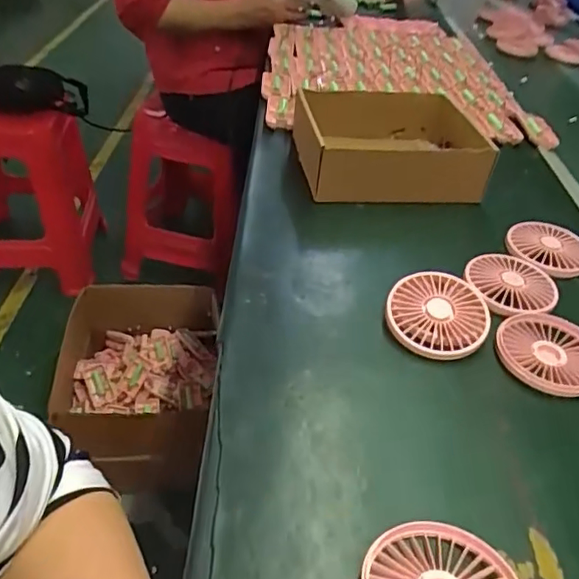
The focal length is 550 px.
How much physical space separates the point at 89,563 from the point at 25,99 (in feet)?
3.644

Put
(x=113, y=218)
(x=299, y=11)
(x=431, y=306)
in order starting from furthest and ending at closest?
(x=113, y=218)
(x=299, y=11)
(x=431, y=306)

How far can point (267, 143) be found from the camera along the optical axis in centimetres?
77.6

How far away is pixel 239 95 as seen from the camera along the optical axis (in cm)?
104.1

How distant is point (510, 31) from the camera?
136.8 cm

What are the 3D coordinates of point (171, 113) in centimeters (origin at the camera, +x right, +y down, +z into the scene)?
(-25.2, -37.6, 117.5)

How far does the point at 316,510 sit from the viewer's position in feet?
1.158

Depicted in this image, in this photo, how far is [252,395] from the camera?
0.422 m

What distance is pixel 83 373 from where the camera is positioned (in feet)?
3.487

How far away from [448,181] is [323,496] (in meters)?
0.419

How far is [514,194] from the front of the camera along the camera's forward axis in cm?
70.4

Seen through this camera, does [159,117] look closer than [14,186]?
Yes

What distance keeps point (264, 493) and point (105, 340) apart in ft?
2.993

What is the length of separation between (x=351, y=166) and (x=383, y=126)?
0.633 ft

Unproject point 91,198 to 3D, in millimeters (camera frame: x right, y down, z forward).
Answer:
(-511, -235, 1423)

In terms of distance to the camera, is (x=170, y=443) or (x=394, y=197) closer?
(x=394, y=197)

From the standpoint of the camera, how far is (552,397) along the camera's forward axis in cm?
44.6

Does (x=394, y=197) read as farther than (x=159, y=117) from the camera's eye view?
No

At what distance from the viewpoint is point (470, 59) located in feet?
3.820

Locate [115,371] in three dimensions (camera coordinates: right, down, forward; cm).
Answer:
(-34.1, 16.1, 108.0)

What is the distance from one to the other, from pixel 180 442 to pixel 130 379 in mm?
167

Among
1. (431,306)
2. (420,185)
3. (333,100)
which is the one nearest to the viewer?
(431,306)

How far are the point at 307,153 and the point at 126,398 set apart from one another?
609mm
